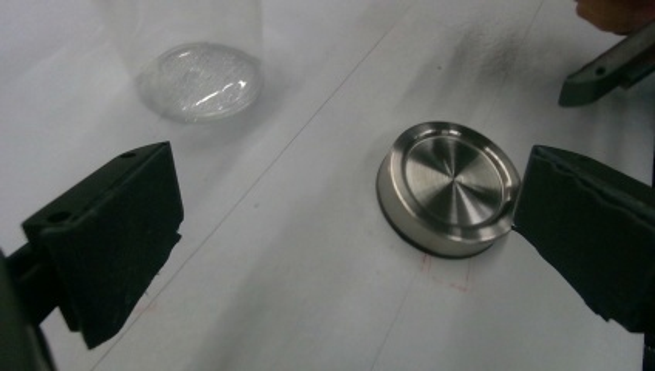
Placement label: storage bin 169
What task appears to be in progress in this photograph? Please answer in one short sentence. The gripper appears to be positioning itself to pick up a round metal object.
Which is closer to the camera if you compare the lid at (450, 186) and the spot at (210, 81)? The lid at (450, 186)
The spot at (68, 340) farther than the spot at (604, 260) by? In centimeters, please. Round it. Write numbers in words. Six centimetres
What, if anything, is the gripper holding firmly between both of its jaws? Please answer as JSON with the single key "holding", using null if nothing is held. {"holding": null}
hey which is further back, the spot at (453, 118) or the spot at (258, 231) The spot at (453, 118)
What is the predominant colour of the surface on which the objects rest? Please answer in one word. White
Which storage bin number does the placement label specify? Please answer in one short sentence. The placement label specifies storage bin 169.
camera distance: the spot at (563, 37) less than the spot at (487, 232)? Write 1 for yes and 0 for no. 0
